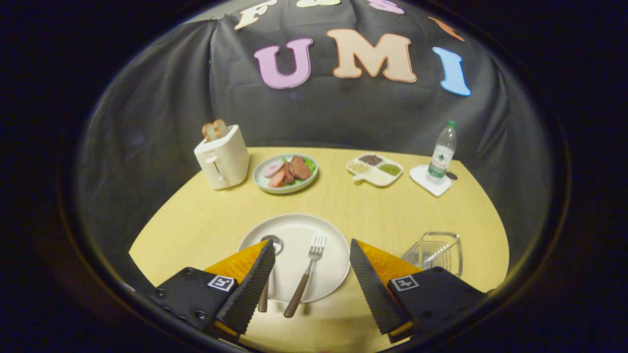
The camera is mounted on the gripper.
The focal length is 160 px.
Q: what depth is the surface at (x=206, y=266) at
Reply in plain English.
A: That's 23.3 centimeters.
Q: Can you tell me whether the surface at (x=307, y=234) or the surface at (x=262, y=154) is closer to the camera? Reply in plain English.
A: The surface at (x=307, y=234), by the look of it.
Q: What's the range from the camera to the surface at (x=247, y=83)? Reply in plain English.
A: Estimated at 60.9 centimeters.
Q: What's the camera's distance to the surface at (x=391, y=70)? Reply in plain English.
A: The surface at (x=391, y=70) sits about 43.1 centimeters away.
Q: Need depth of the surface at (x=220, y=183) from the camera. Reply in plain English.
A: Estimated at 46.7 centimeters.
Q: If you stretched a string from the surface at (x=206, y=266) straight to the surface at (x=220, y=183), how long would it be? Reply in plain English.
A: Best guess: 32.2 centimeters.
